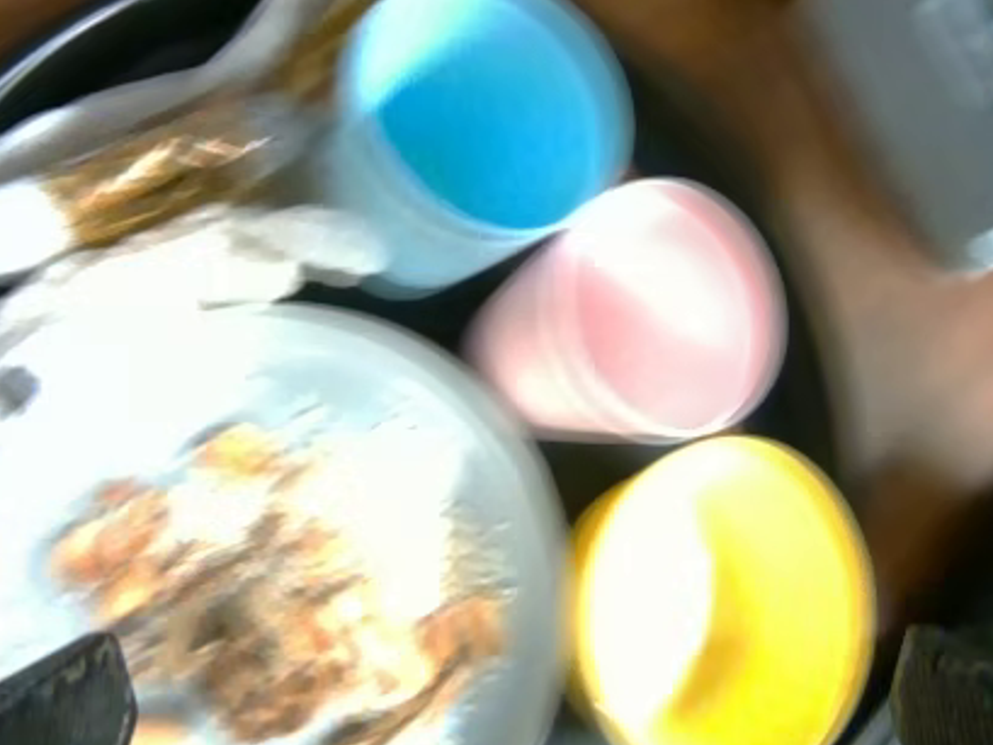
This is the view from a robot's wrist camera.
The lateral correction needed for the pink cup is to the right.
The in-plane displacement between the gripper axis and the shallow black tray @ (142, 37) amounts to 12 centimeters left and 6 centimeters up.
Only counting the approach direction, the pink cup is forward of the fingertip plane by 20 centimeters.
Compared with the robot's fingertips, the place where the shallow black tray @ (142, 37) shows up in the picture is higher.
